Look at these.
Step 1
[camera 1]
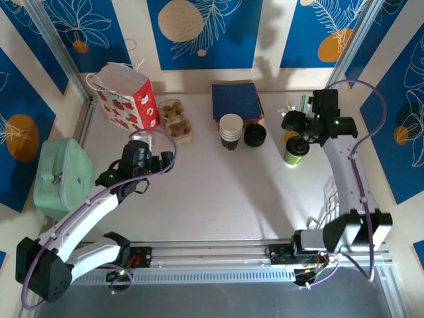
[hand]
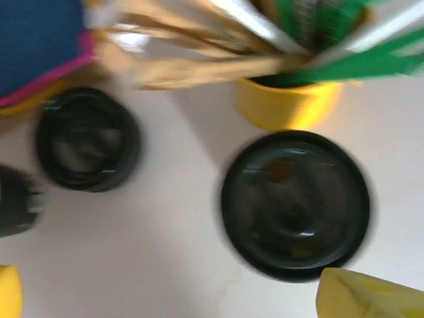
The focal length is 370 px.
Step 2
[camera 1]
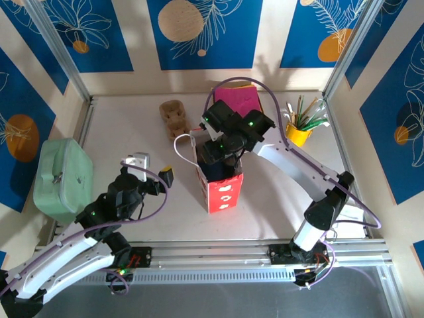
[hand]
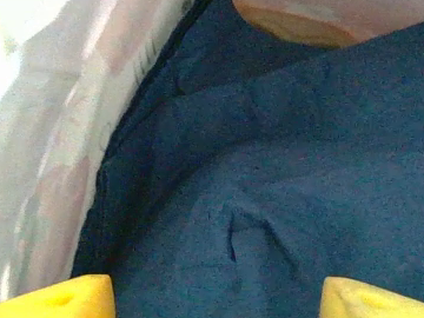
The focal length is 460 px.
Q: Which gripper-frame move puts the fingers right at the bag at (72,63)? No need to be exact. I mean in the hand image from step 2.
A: Left by 4 centimetres, up by 4 centimetres, forward by 4 centimetres
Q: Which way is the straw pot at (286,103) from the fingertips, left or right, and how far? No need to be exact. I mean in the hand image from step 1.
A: Right by 8 centimetres
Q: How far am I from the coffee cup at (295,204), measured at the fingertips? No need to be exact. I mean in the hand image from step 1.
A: 13 centimetres
